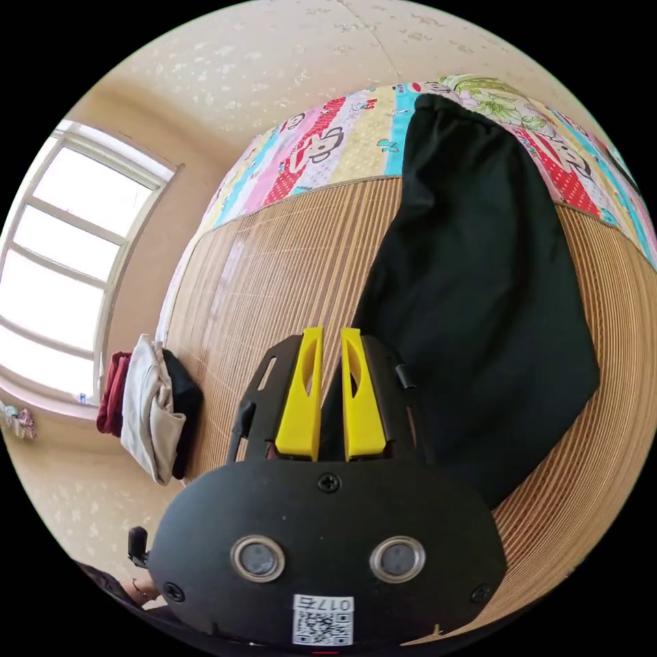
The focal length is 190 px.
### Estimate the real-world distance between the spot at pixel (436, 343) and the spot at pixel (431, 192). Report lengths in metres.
0.184 m

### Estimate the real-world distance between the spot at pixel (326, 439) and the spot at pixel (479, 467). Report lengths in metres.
0.152 m

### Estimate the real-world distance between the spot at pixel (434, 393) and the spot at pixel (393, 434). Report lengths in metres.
0.111 m

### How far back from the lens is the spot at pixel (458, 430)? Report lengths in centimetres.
13.2 cm

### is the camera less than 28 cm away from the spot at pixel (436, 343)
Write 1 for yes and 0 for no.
1

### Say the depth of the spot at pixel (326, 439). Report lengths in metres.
0.186 m

